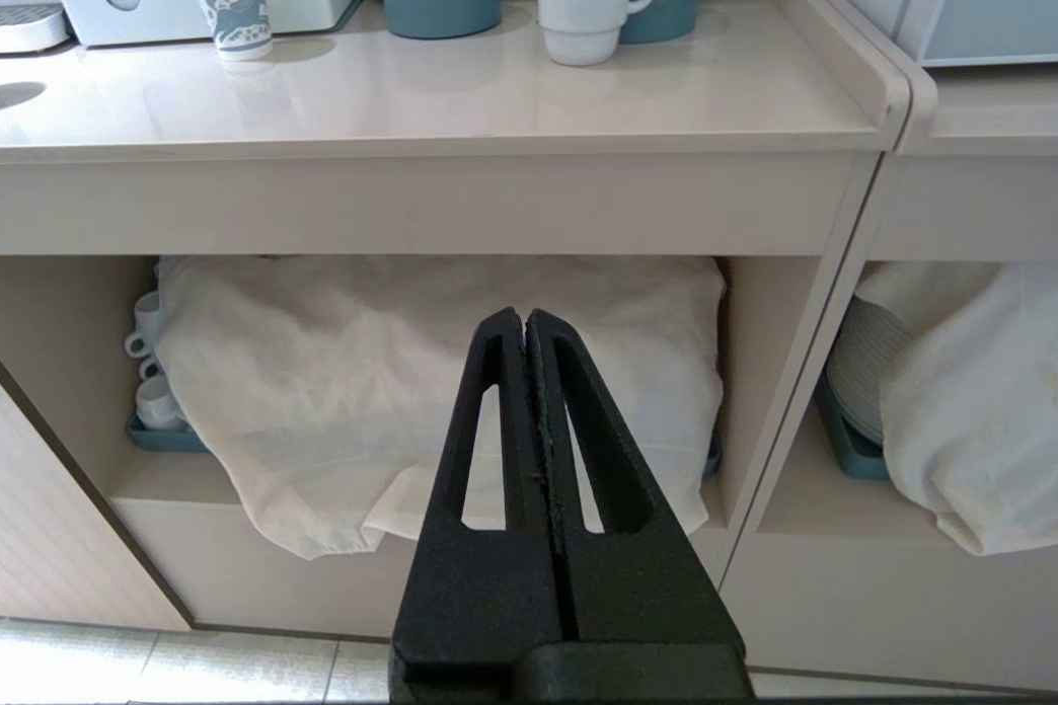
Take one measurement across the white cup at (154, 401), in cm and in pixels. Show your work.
True size ~ 7.2 cm
Opposite edges: (145, 381), (167, 429)
Size in pixels = sqrt((167 - 145)**2 + (429 - 381)**2) = 53 px
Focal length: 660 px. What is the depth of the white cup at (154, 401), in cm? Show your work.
Depth = focal length * true size / size in pixels = 660 * 7.2 / 53 = 89.7 cm
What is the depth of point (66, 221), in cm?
56.6
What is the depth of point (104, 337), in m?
0.87
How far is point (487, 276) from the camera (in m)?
0.82
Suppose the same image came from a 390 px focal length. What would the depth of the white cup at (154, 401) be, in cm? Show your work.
Depth = focal length * true size / size in pixels = 390 * 7.2 / 53 = 53.0 cm
